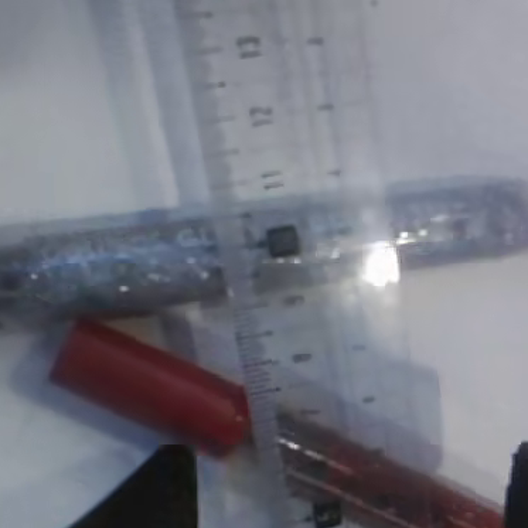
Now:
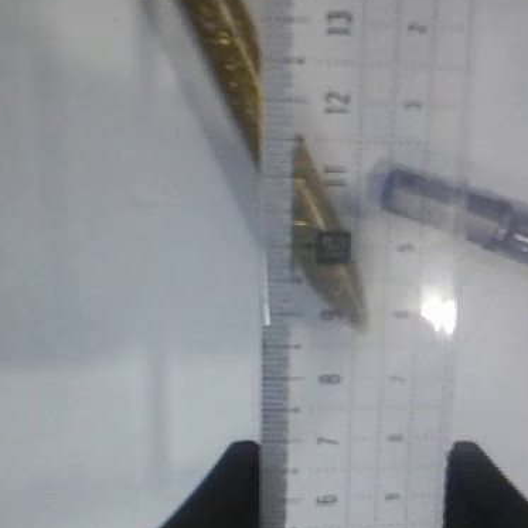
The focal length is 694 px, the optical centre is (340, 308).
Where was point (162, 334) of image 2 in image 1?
out of view
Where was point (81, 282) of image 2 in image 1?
out of view
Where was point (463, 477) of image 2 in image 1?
on the gripper
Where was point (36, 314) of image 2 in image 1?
out of view
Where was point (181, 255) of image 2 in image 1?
out of view
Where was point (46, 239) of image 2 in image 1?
out of view
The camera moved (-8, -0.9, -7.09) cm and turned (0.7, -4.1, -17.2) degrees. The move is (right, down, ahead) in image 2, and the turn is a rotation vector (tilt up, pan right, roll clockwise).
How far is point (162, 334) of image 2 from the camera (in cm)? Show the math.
Match in image 1: out of view, so can't triangulate
Depth ≈ 18.8 cm
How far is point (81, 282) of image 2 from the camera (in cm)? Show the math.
Match in image 1: out of view, so can't triangulate
Depth ≈ 18.3 cm
